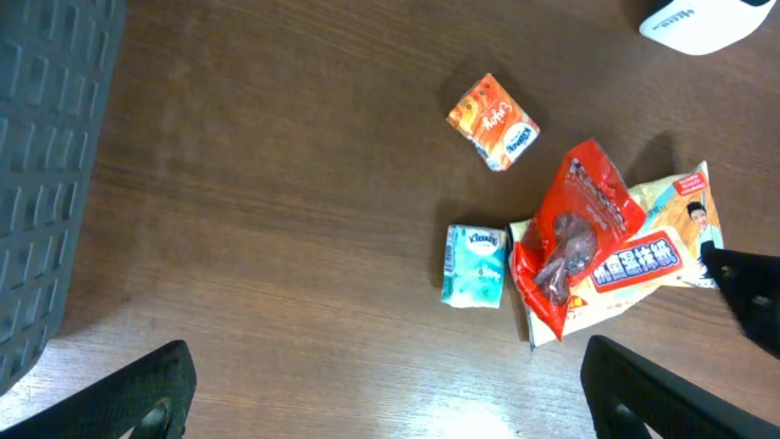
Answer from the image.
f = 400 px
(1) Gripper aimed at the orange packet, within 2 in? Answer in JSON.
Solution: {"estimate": false}
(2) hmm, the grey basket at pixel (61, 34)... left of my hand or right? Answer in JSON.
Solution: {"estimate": "left"}
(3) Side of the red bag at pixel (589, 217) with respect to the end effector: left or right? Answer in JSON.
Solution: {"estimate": "right"}
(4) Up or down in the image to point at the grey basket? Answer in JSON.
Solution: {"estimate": "up"}
